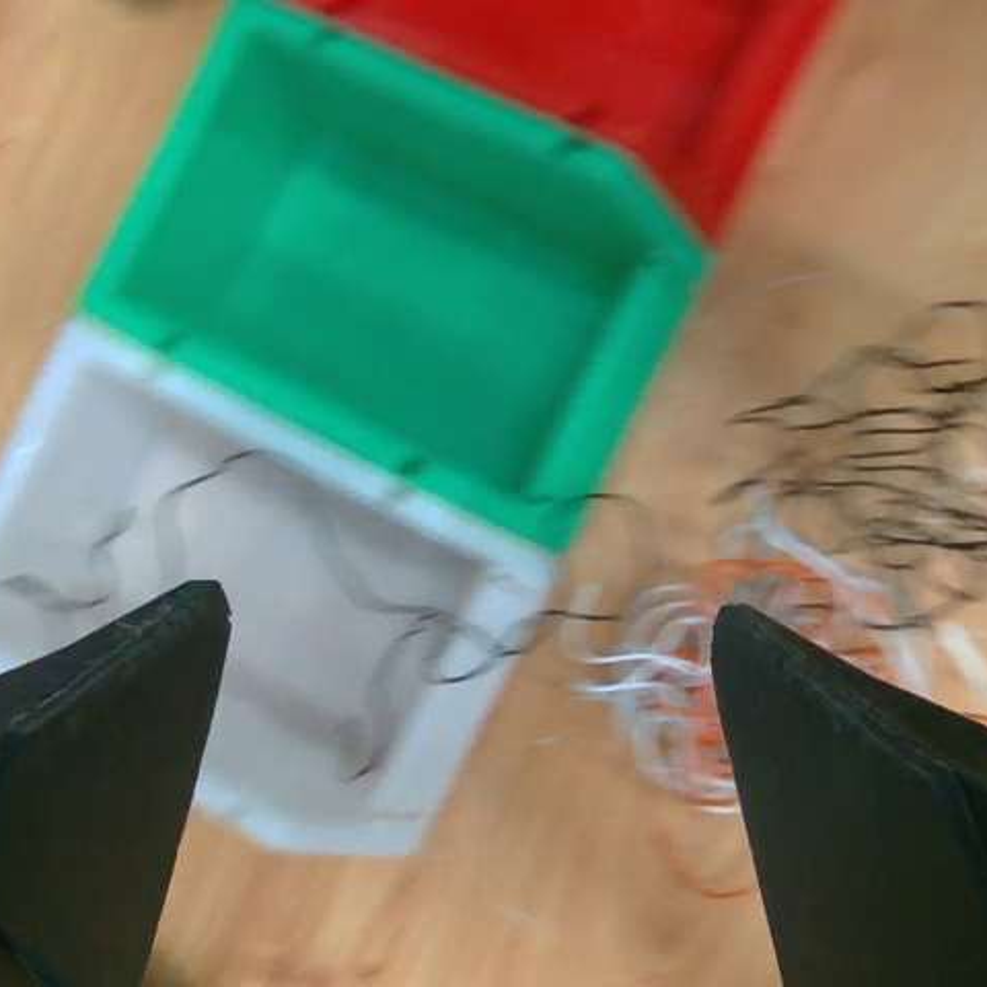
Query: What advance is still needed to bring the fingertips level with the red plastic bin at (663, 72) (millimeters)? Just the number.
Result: 275
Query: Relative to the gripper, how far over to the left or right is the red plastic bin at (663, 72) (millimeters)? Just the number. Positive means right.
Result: 72
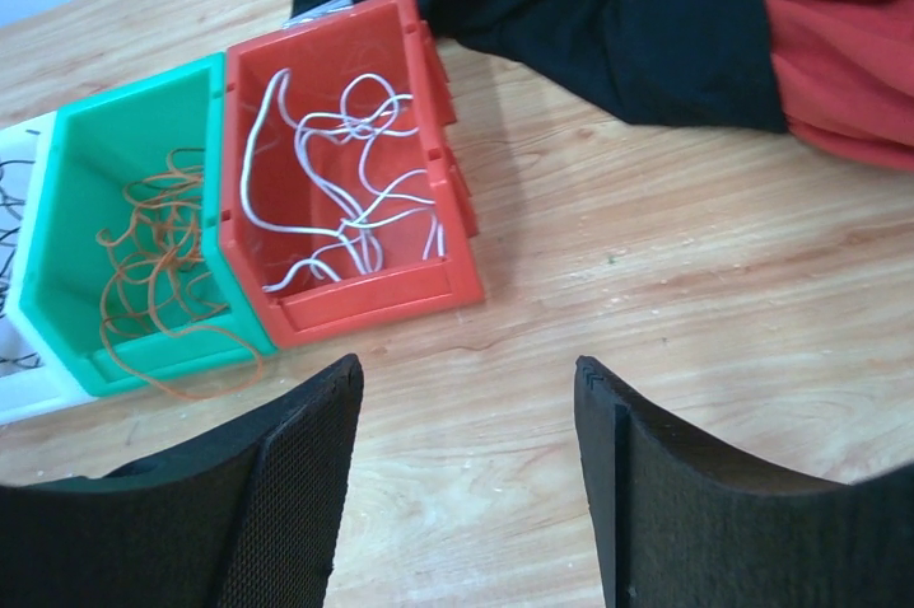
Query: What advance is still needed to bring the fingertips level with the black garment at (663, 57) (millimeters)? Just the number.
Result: 206
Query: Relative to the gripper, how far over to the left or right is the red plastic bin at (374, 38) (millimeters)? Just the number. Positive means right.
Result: -65
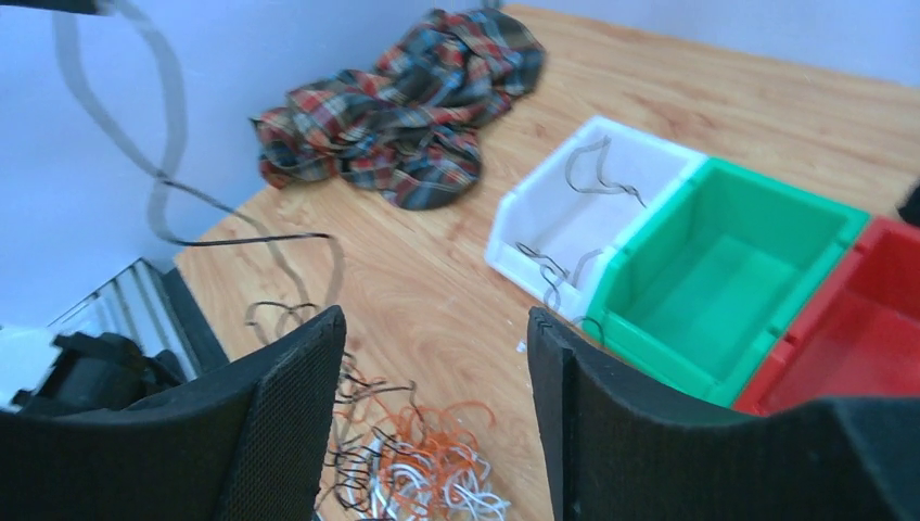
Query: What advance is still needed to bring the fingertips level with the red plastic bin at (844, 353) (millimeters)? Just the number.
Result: 90
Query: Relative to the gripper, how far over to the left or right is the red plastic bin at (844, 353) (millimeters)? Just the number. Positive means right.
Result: 300
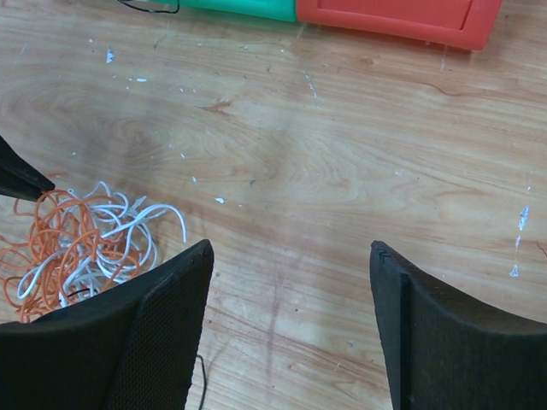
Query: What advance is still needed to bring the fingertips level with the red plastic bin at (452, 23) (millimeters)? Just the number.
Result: 136
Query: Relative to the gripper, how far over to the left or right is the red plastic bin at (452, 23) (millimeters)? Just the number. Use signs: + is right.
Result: 90
